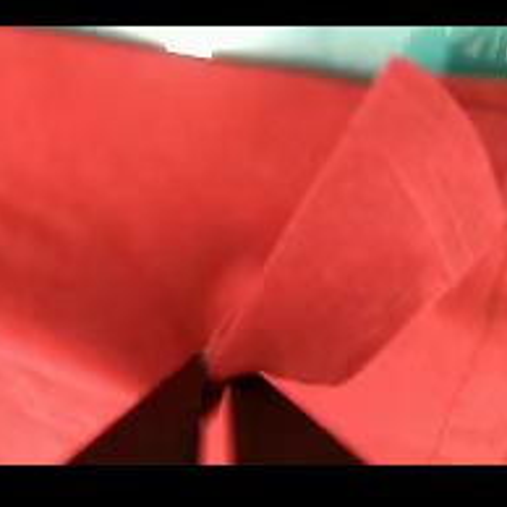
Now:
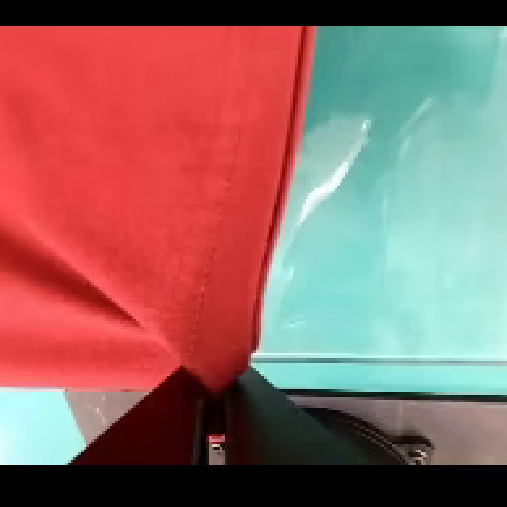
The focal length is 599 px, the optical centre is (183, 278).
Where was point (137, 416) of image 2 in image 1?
on the gripper
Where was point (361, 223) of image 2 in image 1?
out of view
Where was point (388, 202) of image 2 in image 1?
out of view
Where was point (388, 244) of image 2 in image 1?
out of view
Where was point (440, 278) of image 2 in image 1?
out of view
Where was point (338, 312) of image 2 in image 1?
out of view
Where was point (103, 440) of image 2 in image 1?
on the gripper
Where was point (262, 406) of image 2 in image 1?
on the gripper
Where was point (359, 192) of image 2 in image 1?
out of view
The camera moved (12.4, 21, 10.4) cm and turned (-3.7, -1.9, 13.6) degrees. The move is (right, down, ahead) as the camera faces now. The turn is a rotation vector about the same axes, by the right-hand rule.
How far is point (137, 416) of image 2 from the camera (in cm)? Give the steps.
In image 1: it moves with the camera, so can't triangulate
Depth by eye ≈ 12.2 cm
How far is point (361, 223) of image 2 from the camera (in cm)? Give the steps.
In image 1: out of view, so can't triangulate
Depth by eye ≈ 25.5 cm
